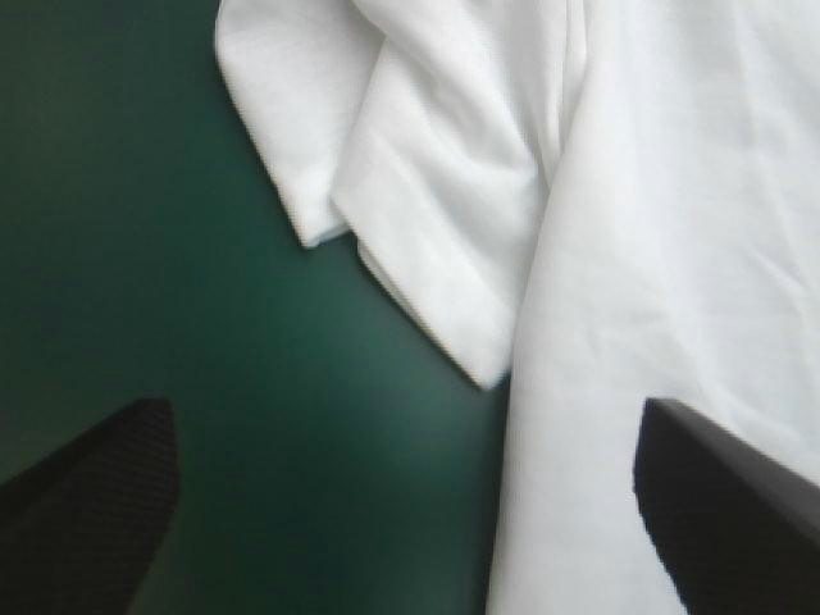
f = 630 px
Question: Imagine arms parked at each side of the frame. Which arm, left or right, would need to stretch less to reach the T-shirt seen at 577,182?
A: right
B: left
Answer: A

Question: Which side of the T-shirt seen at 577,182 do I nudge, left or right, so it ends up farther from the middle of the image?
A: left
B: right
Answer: A

